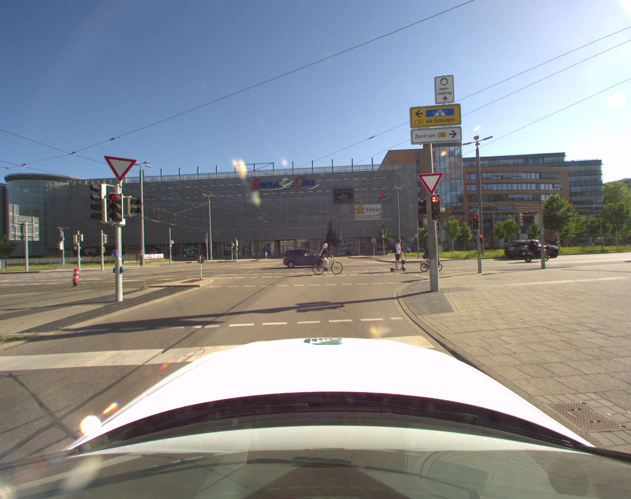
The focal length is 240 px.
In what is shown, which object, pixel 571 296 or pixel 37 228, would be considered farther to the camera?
pixel 37 228

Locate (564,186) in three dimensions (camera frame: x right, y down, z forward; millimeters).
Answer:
(72246, -17854, 69724)

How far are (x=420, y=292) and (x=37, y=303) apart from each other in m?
11.7

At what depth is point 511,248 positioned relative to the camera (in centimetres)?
2177

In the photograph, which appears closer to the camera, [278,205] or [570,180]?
[278,205]

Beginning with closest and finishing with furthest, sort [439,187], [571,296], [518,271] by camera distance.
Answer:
[571,296], [439,187], [518,271]

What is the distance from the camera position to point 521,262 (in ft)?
60.1

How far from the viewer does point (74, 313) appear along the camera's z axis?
18.7 ft

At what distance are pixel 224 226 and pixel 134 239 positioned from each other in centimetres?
2623

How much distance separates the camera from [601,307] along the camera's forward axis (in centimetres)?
491

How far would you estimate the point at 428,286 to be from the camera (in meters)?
8.62

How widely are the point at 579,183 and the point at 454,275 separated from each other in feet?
320

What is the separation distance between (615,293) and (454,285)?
375 cm

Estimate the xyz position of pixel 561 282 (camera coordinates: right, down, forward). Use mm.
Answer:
(8442, 1164, 8248)

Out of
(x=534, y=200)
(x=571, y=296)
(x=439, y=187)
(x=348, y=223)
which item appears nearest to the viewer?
(x=571, y=296)

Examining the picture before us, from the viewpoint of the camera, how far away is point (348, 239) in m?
63.0

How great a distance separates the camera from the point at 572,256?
875 inches

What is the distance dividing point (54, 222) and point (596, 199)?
160666mm

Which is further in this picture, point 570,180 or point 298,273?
point 570,180

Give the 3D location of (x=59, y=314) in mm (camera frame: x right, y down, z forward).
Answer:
(-6215, 1567, 5623)

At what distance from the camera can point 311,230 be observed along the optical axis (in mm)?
62942

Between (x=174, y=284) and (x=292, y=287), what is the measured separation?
508cm

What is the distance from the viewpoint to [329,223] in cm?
6266
